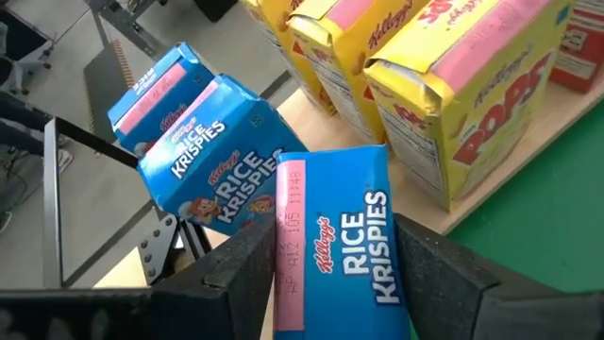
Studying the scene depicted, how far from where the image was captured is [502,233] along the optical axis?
0.729ft

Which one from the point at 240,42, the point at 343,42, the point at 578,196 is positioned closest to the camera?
the point at 343,42

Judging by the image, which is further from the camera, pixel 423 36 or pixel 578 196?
pixel 578 196

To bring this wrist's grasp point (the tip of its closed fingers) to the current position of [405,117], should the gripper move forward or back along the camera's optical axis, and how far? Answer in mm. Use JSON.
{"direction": "forward", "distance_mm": 20}

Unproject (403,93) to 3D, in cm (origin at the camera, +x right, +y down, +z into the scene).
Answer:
(3.7, -3.0, 11.6)

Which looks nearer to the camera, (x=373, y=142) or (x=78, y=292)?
(x=78, y=292)

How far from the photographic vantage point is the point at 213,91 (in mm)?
165

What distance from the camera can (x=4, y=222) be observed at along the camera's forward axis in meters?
2.421

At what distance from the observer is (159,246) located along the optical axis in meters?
0.342

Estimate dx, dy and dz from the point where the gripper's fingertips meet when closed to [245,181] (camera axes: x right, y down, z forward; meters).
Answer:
(-0.044, -0.014, 0.065)

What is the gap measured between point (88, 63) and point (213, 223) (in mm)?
3540

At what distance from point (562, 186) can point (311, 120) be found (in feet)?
0.656

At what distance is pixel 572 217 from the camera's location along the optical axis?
8.19 inches

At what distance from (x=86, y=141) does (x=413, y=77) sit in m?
0.245

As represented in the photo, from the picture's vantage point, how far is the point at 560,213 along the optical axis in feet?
0.696

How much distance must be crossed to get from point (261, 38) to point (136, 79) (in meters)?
1.134

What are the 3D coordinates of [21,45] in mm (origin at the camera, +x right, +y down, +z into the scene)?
(-2892, -1295, 3096)

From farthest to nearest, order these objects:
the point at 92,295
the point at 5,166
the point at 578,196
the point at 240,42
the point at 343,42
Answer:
the point at 5,166, the point at 240,42, the point at 578,196, the point at 343,42, the point at 92,295

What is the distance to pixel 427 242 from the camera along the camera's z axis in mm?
80

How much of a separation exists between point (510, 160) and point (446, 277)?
17.3 cm

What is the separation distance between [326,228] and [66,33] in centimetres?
459.6

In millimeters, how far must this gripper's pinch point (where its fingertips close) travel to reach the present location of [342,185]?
17

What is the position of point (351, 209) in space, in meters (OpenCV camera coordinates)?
(0.015, 0.012, 0.098)

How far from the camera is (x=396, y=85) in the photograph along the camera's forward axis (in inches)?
4.62

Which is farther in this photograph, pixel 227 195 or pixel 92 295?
pixel 227 195

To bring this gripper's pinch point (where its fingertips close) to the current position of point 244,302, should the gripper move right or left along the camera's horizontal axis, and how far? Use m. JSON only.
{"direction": "left", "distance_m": 0.024}

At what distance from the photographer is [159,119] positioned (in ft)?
0.631
